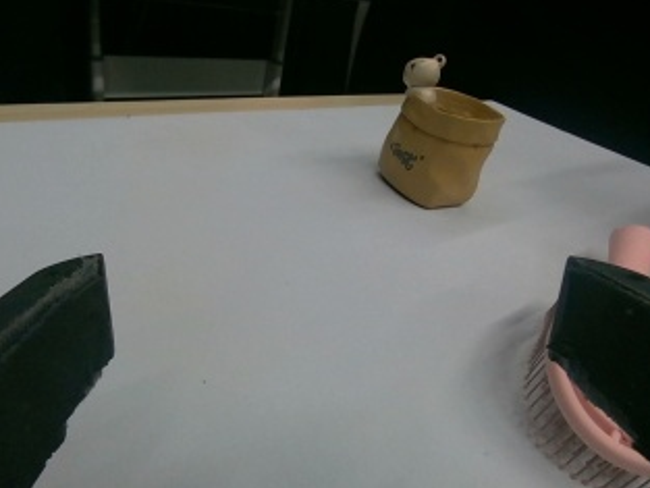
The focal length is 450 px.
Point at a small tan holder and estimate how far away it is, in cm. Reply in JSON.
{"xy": [441, 136], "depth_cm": 33.2}
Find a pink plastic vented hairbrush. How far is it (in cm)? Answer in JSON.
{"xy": [582, 430], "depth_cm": 17.5}
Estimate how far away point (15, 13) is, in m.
1.192
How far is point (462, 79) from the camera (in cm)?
131.1
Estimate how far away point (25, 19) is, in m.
1.209
